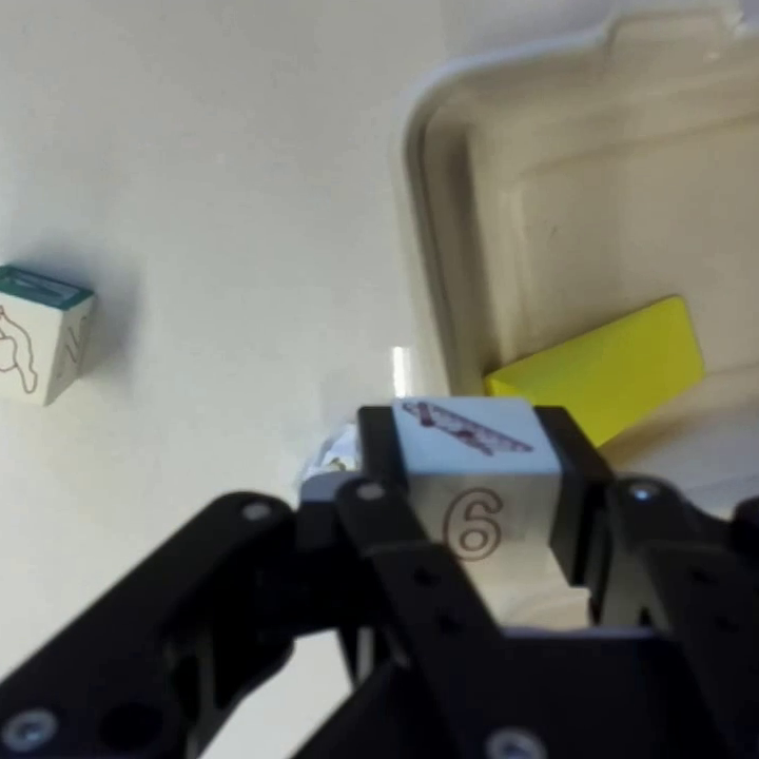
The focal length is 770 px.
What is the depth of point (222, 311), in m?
0.245
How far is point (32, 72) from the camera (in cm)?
22.5
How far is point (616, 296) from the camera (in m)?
0.241
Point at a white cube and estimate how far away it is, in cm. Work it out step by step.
Position in the image: (21, 314)
Opposite edges: (1, 395), (34, 275)
Size in the image = √((34 - 1)² + (395 - 275)²) = 124 px
True size ≈ 3.7 cm
Depth = focal length · true size / size in the image = 770 · 3.7 / 124 = 23.0 cm
